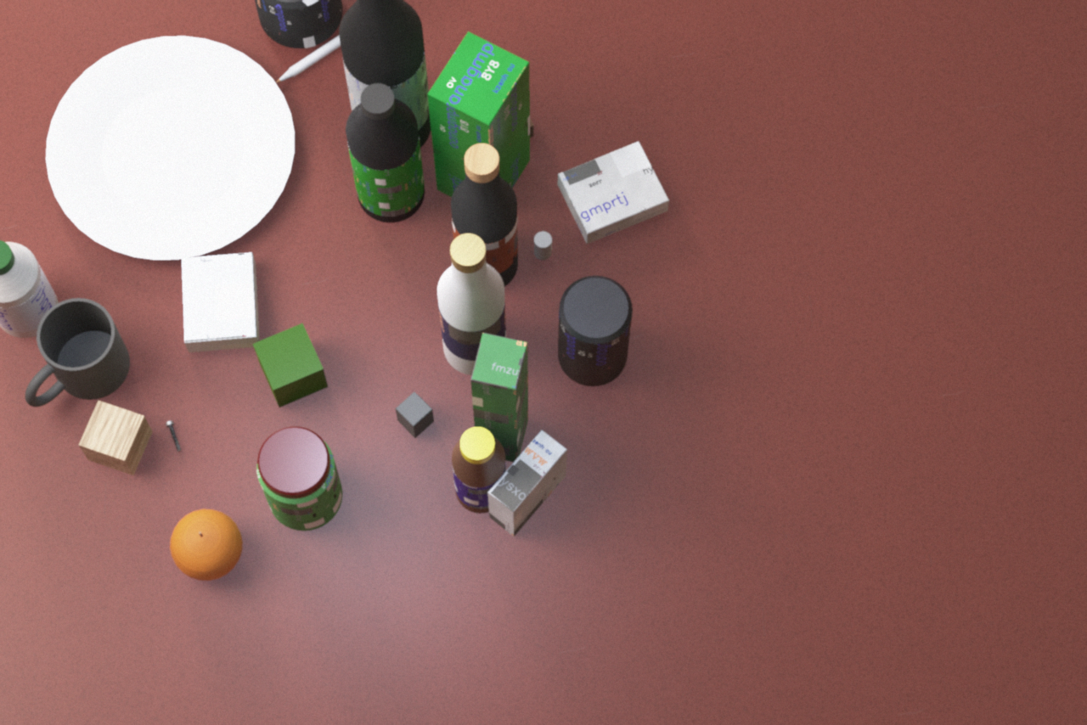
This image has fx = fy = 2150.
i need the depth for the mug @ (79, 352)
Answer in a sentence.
Seen from the camera, the mug @ (79, 352) lies at a depth of 6.7 ft.
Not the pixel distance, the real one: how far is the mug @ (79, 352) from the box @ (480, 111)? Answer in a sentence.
Taking depth into account, the mug @ (79, 352) and the box @ (480, 111) are 1.5 ft apart.
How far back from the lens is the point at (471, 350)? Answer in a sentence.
The photo places the point at (471, 350) at a depth of 6.5 ft.
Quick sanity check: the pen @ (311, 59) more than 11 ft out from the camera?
No
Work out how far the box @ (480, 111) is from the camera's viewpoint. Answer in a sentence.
From the viewpoint of this photo, the box @ (480, 111) is 6.3 ft away.
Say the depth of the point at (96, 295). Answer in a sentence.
The z-distance from the camera to the point at (96, 295) is 6.8 ft.
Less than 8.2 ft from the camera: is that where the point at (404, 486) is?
Yes
